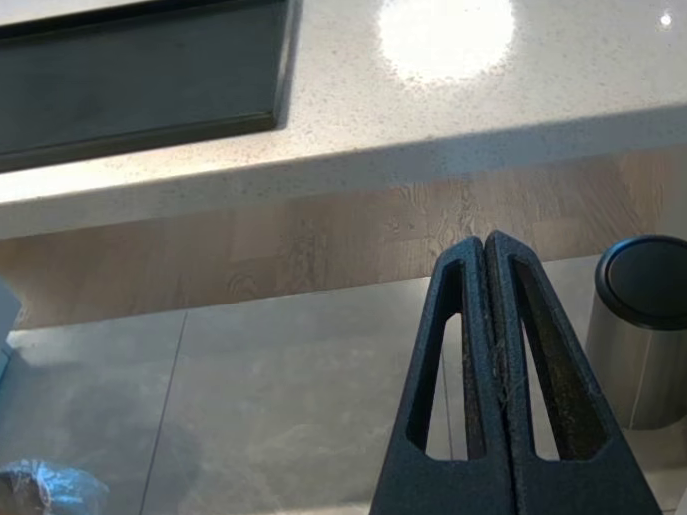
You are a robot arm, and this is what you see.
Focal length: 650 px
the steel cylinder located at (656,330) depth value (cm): 91.8
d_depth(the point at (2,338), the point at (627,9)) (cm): 91.4
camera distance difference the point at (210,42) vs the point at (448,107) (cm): 14.5
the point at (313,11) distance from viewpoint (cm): 65.3
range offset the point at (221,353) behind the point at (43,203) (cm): 91.6
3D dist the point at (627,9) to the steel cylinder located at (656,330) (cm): 55.2
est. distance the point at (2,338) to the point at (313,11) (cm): 113.8
